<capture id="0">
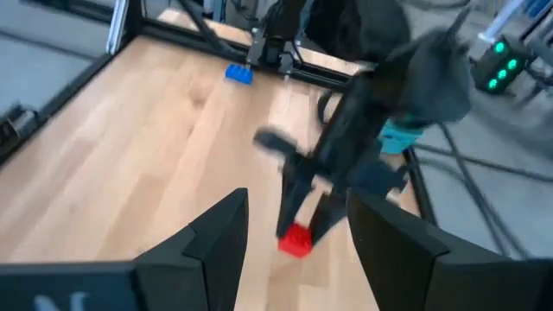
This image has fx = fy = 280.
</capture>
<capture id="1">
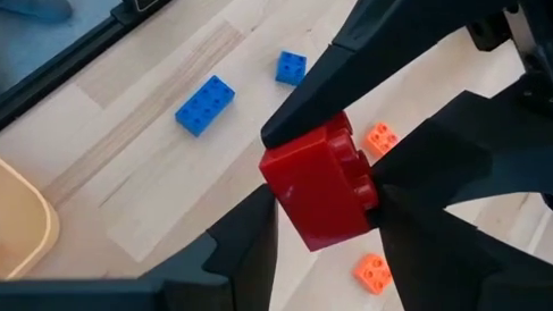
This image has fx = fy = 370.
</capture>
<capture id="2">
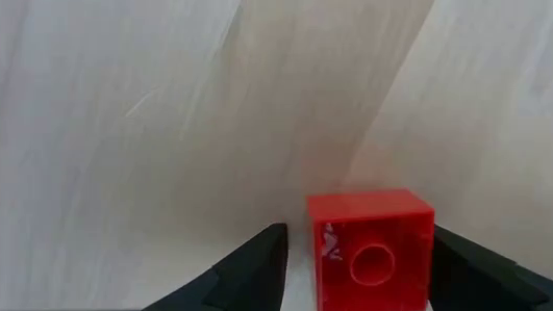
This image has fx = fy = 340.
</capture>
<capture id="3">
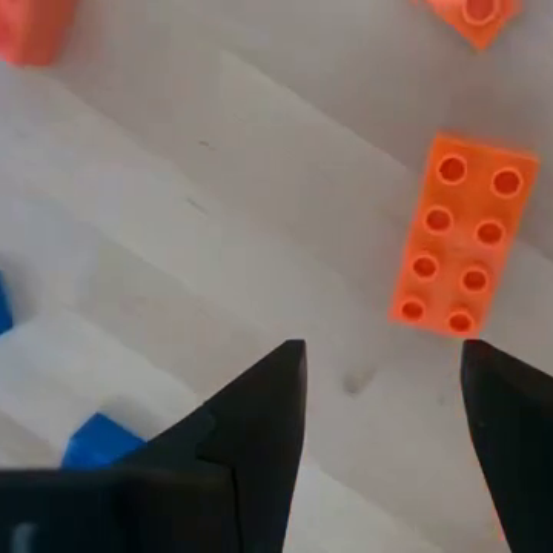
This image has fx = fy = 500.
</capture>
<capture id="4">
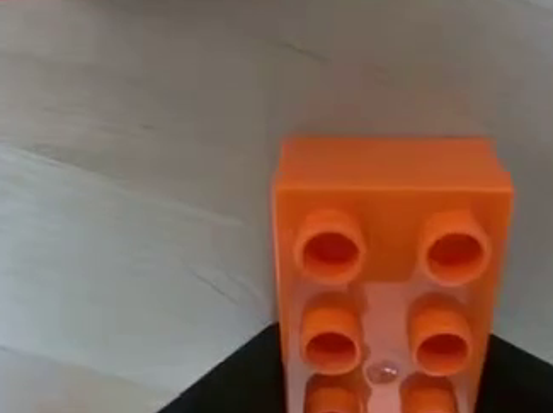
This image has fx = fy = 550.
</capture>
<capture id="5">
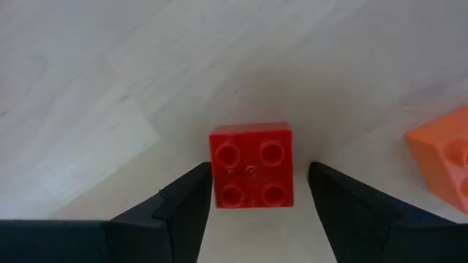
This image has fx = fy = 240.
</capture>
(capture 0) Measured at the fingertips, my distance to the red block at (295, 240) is 20.8cm.
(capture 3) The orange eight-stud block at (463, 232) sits 6.4cm from the gripper's fingertips.
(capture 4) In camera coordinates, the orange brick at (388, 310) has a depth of 8.2cm.
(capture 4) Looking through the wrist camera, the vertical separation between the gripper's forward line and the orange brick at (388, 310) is 2.0cm up.
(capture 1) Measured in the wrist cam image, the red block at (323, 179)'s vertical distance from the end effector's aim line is 1.2cm up.
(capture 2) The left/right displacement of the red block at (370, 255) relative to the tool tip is 0.4cm to the right.
